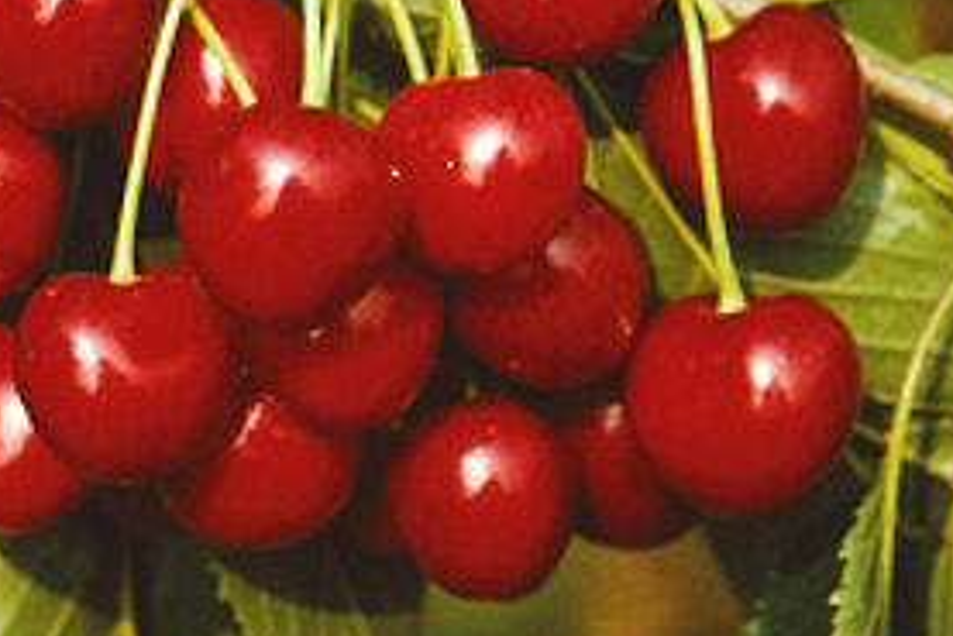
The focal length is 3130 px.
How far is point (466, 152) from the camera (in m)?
0.275
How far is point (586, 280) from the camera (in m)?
0.294
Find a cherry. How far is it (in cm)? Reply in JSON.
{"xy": [741, 400], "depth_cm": 29.2}
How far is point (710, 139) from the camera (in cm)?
29.8
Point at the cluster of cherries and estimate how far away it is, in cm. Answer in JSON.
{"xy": [301, 190], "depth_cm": 26.9}
